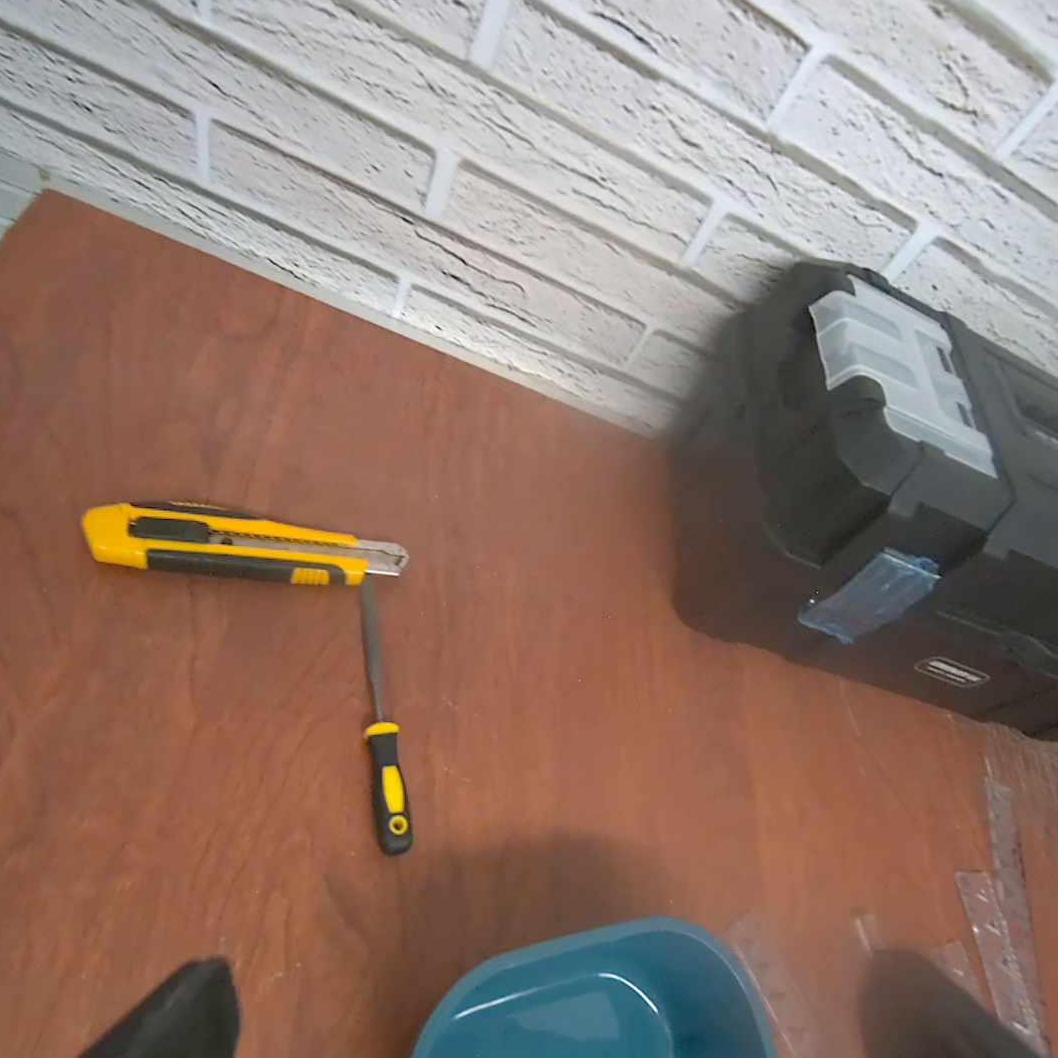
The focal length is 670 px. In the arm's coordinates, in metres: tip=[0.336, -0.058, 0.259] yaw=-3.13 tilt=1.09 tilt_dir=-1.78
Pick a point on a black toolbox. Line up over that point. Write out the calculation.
Black toolbox: at (940, 530)
Where the gripper would land: (322, 1034)
Offset right in the image ≈ 0.271 m
Offset up in the image ≈ 0.222 m
Image right, in the arm's axes = (cos(yaw), sin(yaw)) = (cos(-3.13), sin(-3.13)) = (-1.000, -0.012)
Image up, in the arm's axes = (-sin(yaw), cos(yaw)) = (0.012, -1.000)
Move = offset right × image right + offset up × image up = 0.271 × (-1.000, -0.012) + 0.222 × (0.012, -1.000) = (-0.268, -0.225) m
New position = tip + move = (0.336, -0.058) + (-0.268, -0.225) = (0.068, -0.283) m
Length of the move = √((-0.268)² + (-0.225)²) = 0.350 m
Lined up before the move (within 0.02 m)? 0.350 ≥ 0.02, so no
